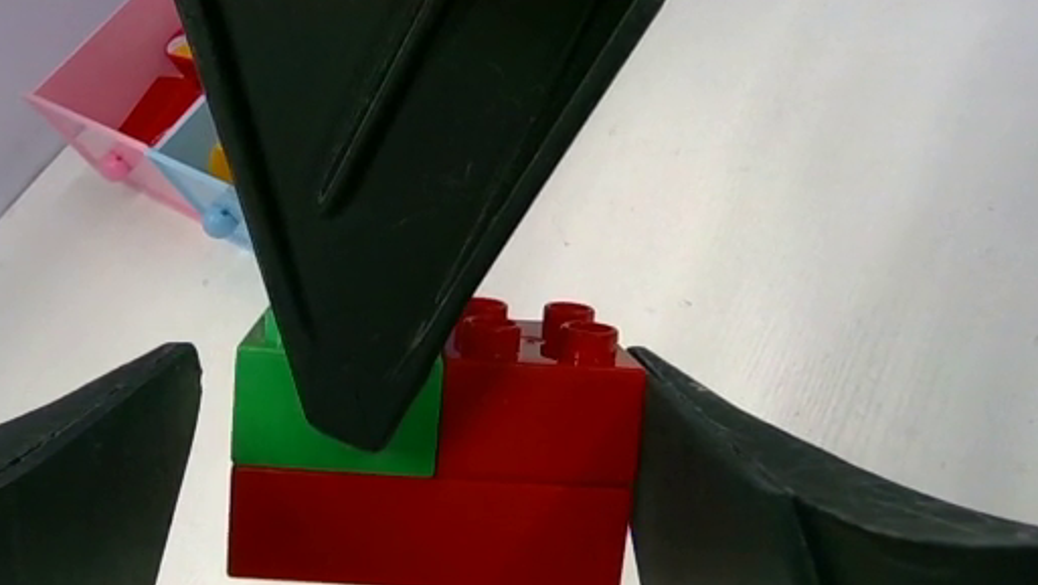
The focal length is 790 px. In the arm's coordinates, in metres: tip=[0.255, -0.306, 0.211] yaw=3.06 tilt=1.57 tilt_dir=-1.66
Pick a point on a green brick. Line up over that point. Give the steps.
Green brick: pixel (276, 434)
Spot straight below the gripper: (397, 362)
Offset right in the image ≈ -0.011 m
Offset up in the image ≈ -0.024 m
Image right, in the arm's axes = (cos(yaw), sin(yaw)) = (cos(3.06), sin(3.06)) = (-0.997, 0.082)
Image up, in the arm's axes = (-sin(yaw), cos(yaw)) = (-0.082, -0.997)
Move = offset right × image right + offset up × image up = -0.011 × (-0.997, 0.082) + (-0.024) × (-0.082, -0.997) = (0.013, 0.023) m
Target = tip + move = (0.255, -0.306) + (0.013, 0.023) = (0.268, -0.283) m
Length of the move = √(0.013² + 0.023²) = 0.026 m
Already lined up (within 0.02 m)? 0.026 ≥ 0.02, so no
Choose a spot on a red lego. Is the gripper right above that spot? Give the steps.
Red lego: pixel (302, 525)
Spot straight below the gripper: (397, 362)
Offset right in the image ≈ -0.011 m
Offset up in the image ≈ -0.033 m
Image right, in the arm's axes = (cos(yaw), sin(yaw)) = (cos(3.06), sin(3.06)) = (-0.997, 0.082)
Image up, in the arm's axes = (-sin(yaw), cos(yaw)) = (-0.082, -0.997)
Move = offset right × image right + offset up × image up = -0.011 × (-0.997, 0.082) + (-0.033) × (-0.082, -0.997) = (0.014, 0.032) m
Target = tip + move = (0.255, -0.306) + (0.014, 0.032) = (0.269, -0.274) m
Length of the move = √(0.014² + 0.032²) = 0.035 m
Lined up (within 0.02 m)? 0.035 ≥ 0.02, so no
